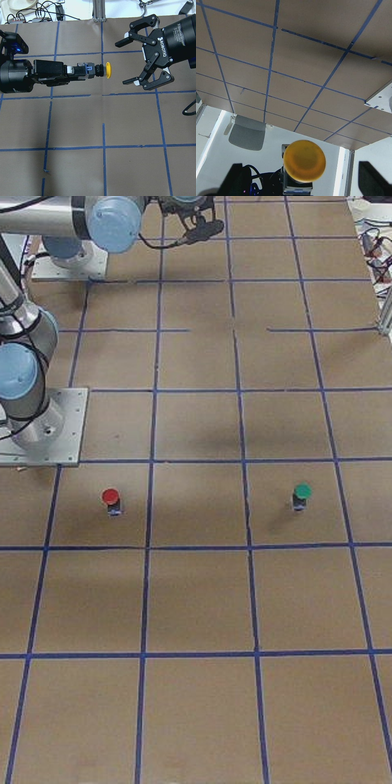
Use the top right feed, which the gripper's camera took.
gap fingertips the cap at x=304, y=159: 2.3 centimeters
